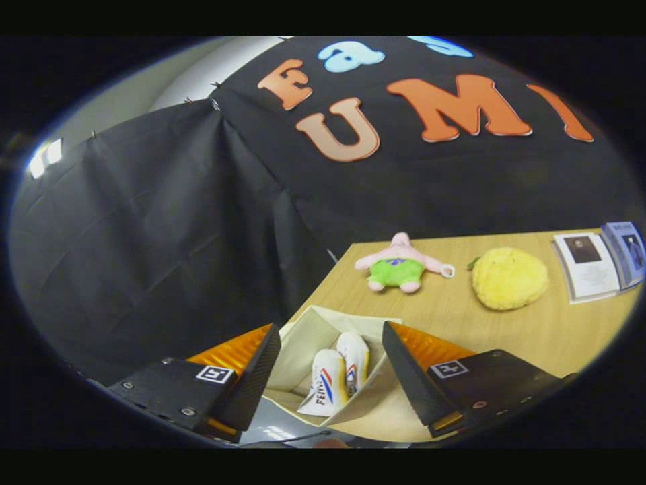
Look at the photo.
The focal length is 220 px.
I'd like to know which is nearer the camera: the spot at (475, 213) or the open storage box @ (312, 330). Write "unknown" for anything that's not in the picture. The open storage box @ (312, 330).
What's the z-distance of the spot at (307, 266) from the camera? Answer in inches. 48.9 inches.
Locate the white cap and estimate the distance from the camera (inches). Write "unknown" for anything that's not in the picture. unknown
Depth reading at the spot at (233, 265)? Answer in inches. 38.5 inches.
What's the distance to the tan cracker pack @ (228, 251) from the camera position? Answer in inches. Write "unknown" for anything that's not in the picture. unknown
